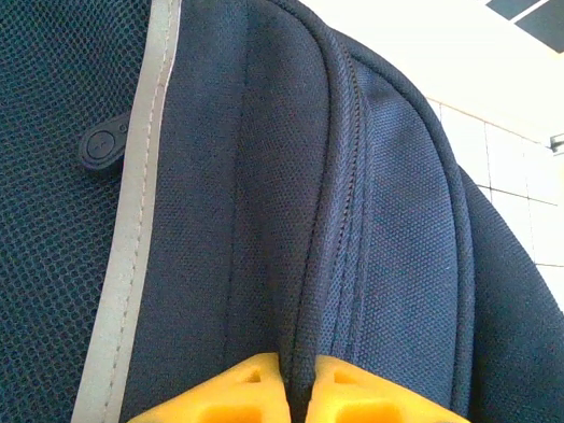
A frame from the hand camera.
which of pixel (111, 130) and pixel (139, 408) does the camera see from farther away
=> pixel (111, 130)
Can you measure pixel (250, 369) to pixel (297, 36)? [cm] Leave out the unit.
=> 8
Guess how far pixel (439, 154) is from the lens. [cm] Leave out the unit.
=> 12
What distance separates pixel (297, 36) from the camera? [cm] Leave out the unit.
=> 11
Pixel (439, 154) to pixel (51, 130), how far? [cm] Leave out the unit.
=> 11
Estimate the camera's range to pixel (250, 369). [cm] Leave out the unit.
=> 8
If I'm looking through this camera, how far away is pixel (363, 68)? [cm] Leave out the unit.
=> 12
Calculate the distance from pixel (139, 408) to pixel (111, 130). [cm] Leave out the unit.
=> 7
